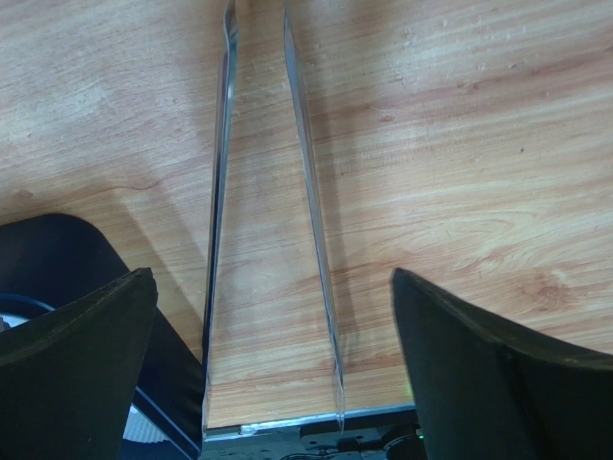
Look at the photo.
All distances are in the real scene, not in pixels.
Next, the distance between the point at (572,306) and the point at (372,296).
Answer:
about 125 mm
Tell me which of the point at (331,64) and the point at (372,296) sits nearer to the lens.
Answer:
the point at (331,64)
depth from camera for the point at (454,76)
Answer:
about 164 mm
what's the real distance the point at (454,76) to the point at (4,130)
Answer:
about 187 mm
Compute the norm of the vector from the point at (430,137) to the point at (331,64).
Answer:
about 55 mm
